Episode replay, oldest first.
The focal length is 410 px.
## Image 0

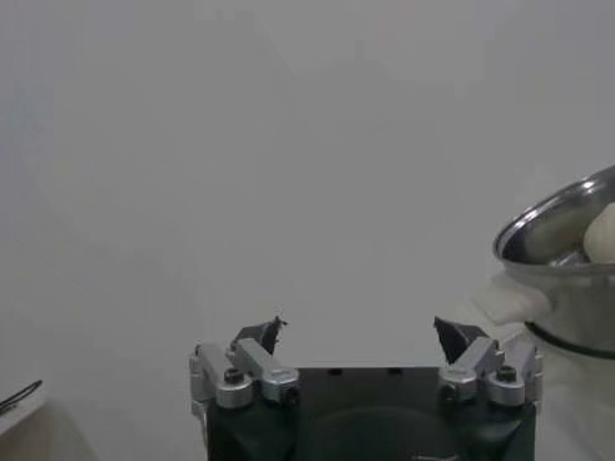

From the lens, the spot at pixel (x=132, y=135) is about 25.3 inches away.
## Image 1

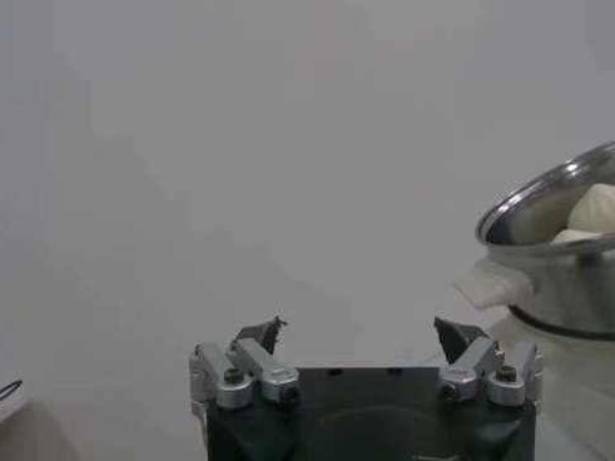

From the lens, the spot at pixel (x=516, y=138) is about 24.4 inches away.
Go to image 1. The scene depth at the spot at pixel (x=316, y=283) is 25.3 inches.
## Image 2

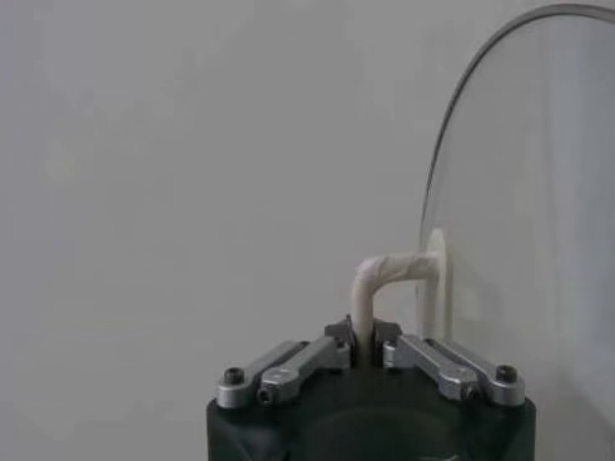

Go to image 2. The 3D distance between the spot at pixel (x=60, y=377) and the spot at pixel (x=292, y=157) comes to 20.0 inches.
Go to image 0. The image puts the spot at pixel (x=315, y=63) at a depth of 24.3 inches.
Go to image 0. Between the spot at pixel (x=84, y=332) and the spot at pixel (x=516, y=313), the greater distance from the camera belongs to the spot at pixel (x=84, y=332).
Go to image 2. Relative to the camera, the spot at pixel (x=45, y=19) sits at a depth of 23.6 inches.
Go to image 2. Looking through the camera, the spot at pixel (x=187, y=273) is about 24.0 inches away.
